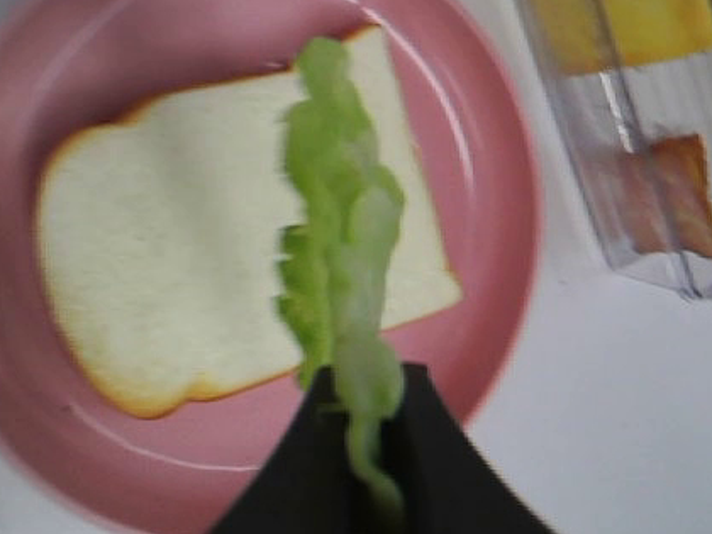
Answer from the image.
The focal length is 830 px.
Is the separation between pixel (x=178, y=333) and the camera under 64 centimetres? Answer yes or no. Yes
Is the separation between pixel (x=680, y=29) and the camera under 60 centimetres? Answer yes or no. Yes
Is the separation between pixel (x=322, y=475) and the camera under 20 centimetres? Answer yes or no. Yes
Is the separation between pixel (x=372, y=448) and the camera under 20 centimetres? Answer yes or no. Yes
